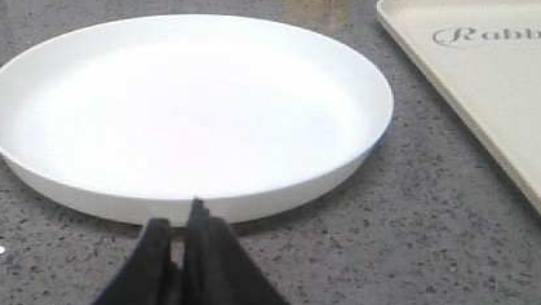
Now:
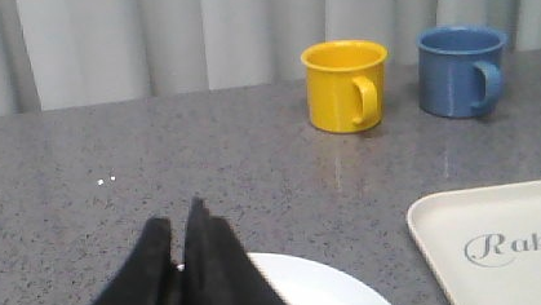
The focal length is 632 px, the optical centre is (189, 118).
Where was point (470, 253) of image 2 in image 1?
[439, 39]
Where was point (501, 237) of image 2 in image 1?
[472, 29]
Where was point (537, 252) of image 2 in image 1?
[509, 41]
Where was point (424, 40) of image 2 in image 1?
out of view
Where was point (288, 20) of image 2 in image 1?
out of view
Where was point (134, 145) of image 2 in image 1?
out of view
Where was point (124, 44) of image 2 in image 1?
out of view
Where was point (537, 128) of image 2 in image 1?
out of view
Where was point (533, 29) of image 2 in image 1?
out of view
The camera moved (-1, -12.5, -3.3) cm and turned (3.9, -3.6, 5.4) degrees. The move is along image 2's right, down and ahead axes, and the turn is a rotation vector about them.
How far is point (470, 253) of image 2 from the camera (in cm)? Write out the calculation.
Match in image 1: (439, 39)
Lens distortion: small
With the camera's turn undone = (439, 39) rotated by (-3.9, 3.6, -5.4) degrees = (477, 55)
Parallax in y = 55 - 253 = -198 px
Pixels from centre = 55 - 118 = -63 px
Depth = (focal length × move down - pixels from centre × move ahead) / parallax = (632 × (-12.5) - (-63) × (-3.3)) / (-198) = (-7900 - 207.9) / (-198) = -8107.9 / (-198) = 40.9 cm
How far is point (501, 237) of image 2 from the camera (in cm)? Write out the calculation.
Match in image 1: (472, 29)
Lens distortion: small
With the camera's turn undone = (472, 29) rotated by (-3.9, 3.6, -5.4) degrees = (510, 42)
Parallax in y = 42 - 237 = -195 px
Pixels from centre = 42 - 118 = -76 px
Depth = (focal length × move down - pixels from centre × move ahead) / parallax = (632 × (-12.5) - (-76) × (-3.3)) / (-195) = (-7900 - 250.8) / (-195) = -8150.8 / (-195) = 41.8 cm
